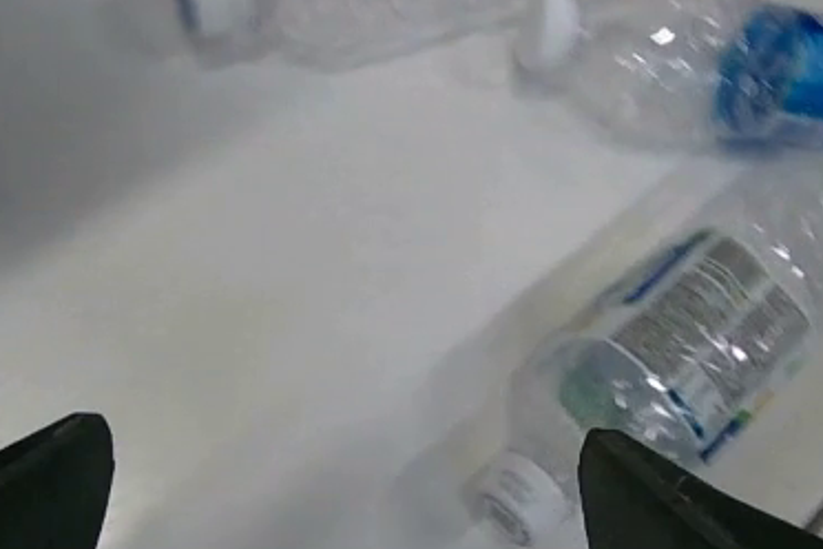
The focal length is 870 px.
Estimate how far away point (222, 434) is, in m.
0.31
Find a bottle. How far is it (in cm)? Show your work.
Position in the image: (673, 357)
Endpoints: (616, 282), (740, 430)
Apparent size = √((740 - 616)² + (430 - 282)²) = 193 px
Physical size ≈ 6.7 cm
Depth = focal length × physical size / apparent size = 870 × 6.7 / 193 = 30.2 cm
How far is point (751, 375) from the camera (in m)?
0.30
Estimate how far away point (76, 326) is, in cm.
30.8
